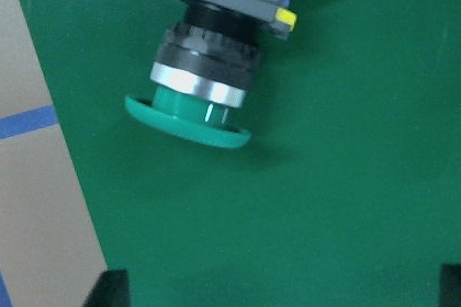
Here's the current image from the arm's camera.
Q: Fingertips: closer than 4 centimetres to the belt seen at (407, 182)? (Y/N)
A: N
Q: Under 4.7 centimetres from my fingertips to the green button seen at (221, 19)? (Y/N)
A: N
